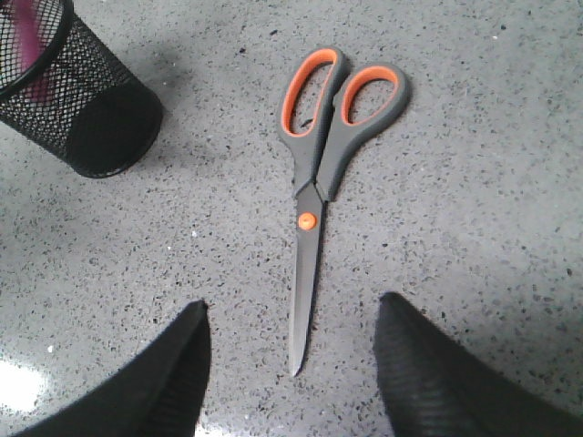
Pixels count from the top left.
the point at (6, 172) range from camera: 358 mm
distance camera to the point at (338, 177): 256 mm
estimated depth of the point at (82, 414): 67 mm
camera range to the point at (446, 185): 240 mm
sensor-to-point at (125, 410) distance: 68 mm
